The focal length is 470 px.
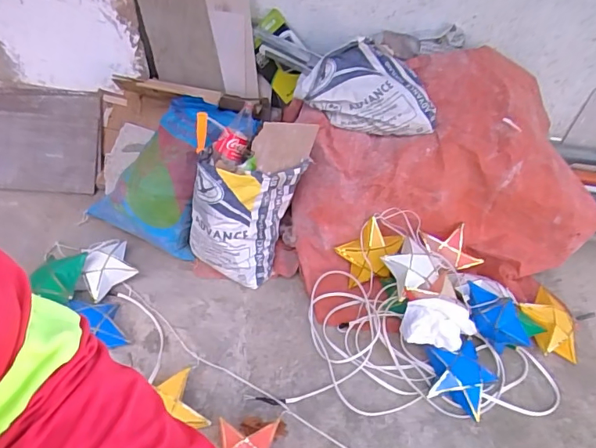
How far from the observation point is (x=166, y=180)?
1.594 m

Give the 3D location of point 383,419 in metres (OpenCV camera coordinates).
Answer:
(0.263, 0.600, 1.438)

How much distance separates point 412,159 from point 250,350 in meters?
0.890

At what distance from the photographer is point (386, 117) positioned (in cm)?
170.7

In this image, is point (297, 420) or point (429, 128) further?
point (429, 128)

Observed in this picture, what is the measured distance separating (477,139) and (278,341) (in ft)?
3.273

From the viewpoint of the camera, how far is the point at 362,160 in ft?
5.808

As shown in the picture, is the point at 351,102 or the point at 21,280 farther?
the point at 351,102

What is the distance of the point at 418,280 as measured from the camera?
1.588 meters

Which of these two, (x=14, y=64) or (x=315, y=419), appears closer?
(x=315, y=419)

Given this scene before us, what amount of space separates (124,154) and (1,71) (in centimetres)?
59.8

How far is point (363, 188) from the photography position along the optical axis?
1.719 metres

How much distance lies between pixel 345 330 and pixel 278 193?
0.540m

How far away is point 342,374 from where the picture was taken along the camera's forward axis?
4.984 feet

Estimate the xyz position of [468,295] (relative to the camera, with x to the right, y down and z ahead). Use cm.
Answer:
(57.6, 24.1, 157.6)

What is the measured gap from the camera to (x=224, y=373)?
1480mm

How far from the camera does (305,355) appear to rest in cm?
156.8

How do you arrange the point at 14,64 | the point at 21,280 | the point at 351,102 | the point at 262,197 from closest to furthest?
the point at 21,280 < the point at 262,197 < the point at 351,102 < the point at 14,64

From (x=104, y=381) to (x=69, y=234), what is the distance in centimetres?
166.1

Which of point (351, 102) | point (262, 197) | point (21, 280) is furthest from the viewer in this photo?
point (351, 102)

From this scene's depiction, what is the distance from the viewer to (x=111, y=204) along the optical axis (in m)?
1.632

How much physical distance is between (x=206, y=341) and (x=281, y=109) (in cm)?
113.0

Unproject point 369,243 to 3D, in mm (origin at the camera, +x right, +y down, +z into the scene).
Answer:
(264, 73, 1722)
